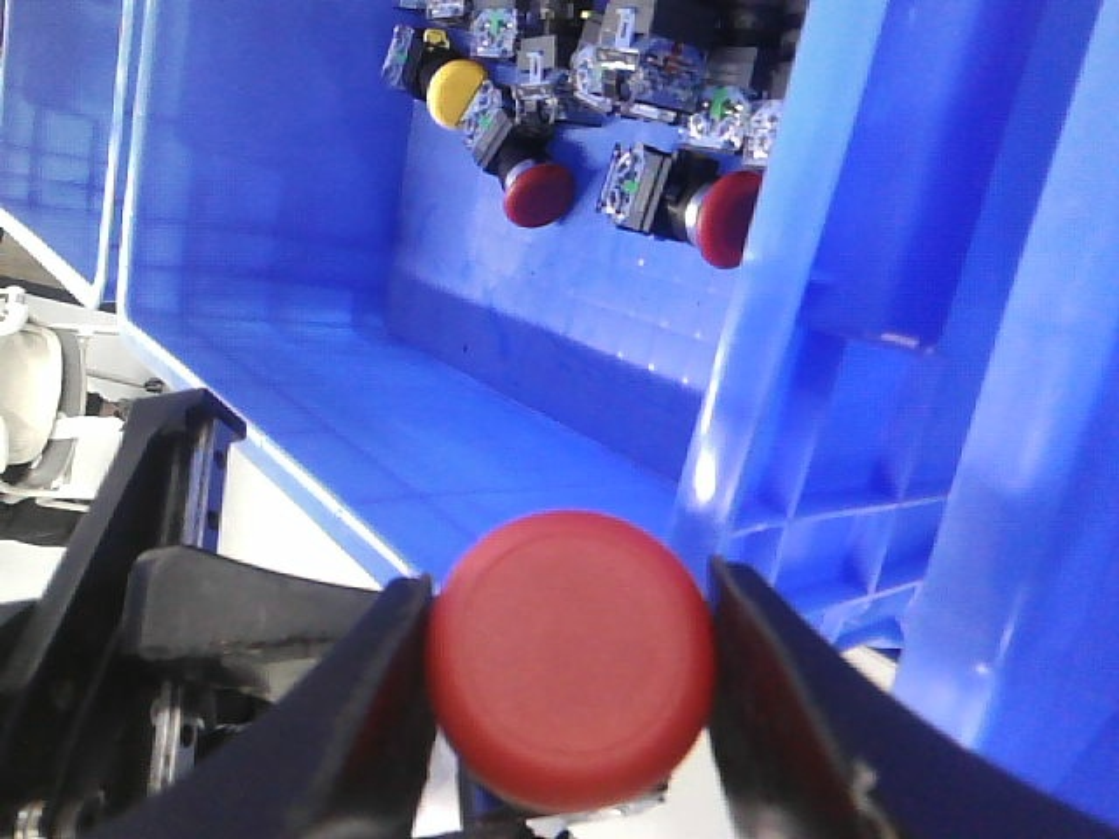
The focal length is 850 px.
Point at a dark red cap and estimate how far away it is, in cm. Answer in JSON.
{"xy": [728, 205], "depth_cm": 34.2}
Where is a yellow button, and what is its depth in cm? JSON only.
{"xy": [460, 77], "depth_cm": 46.7}
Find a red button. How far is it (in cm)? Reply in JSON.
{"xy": [572, 647], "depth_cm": 10.1}
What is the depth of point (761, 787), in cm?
9.3
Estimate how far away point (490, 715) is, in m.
0.10
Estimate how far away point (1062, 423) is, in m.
0.12
